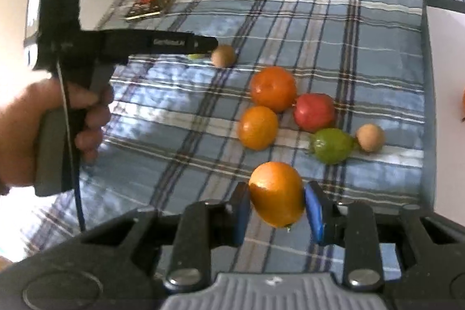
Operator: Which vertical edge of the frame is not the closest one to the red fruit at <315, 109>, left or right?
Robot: left
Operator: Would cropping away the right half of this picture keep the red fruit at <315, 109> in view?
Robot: no
